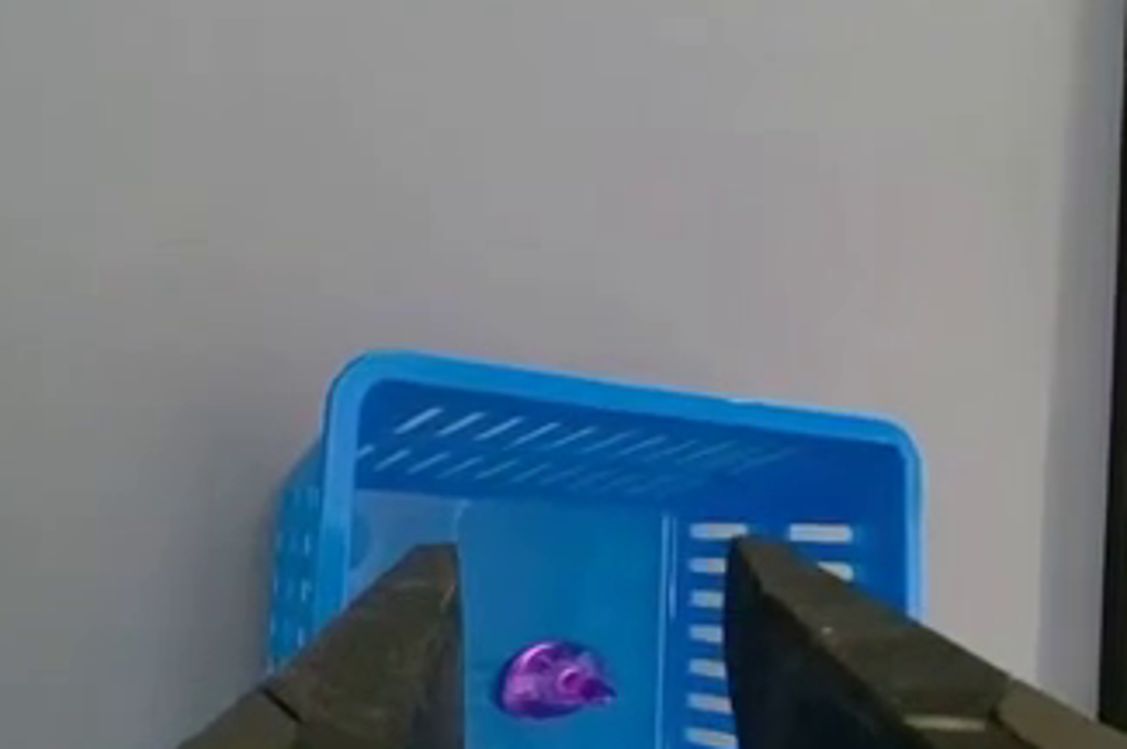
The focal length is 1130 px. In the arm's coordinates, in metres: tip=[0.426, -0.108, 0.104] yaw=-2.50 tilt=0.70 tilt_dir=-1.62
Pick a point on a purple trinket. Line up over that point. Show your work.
Purple trinket: pixel (556, 677)
Where the gripper would land: (269, 603)
Error right in the image ~ 0.055 m
Error up in the image ~ -0.015 m
Image right, in the arm's axes = (cos(yaw), sin(yaw)) = (cos(-2.50), sin(-2.50)) = (-0.801, -0.598)
Image up, in the arm's axes = (-sin(yaw), cos(yaw)) = (0.598, -0.801)
Move = error right * image right + error up * image up = 0.055 * (-0.801, -0.598) + (-0.015) * (0.598, -0.801) = (-0.053, -0.021) m
New position = tip + move = (0.426, -0.108) + (-0.053, -0.021) = (0.373, -0.129) m
Length of the move = sqrt((-0.053)**2 + (-0.021)**2) = 0.057 m
Lined up before the move (within 0.02 m)? 0.057 >= 0.02, so no
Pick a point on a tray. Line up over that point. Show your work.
Tray: pixel (816, 490)
Where the gripper would land: (269, 603)
Error right in the image ~ 0.092 m
Error up in the image ~ 0.020 m
Image right, in the arm's axes = (cos(yaw), sin(yaw)) = (cos(-2.50), sin(-2.50)) = (-0.801, -0.598)
Image up, in the arm's axes = (-sin(yaw), cos(yaw)) = (0.598, -0.801)
Move = error right * image right + error up * image up = 0.092 * (-0.801, -0.598) + 0.020 * (0.598, -0.801) = (-0.062, -0.071) m
New position = tip + move = (0.426, -0.108) + (-0.062, -0.071) = (0.364, -0.179) m
Length of the move = sqrt((-0.062)**2 + (-0.071)**2) = 0.094 m
Lined up before the move (within 0.02 m)? 0.094 >= 0.02, so no
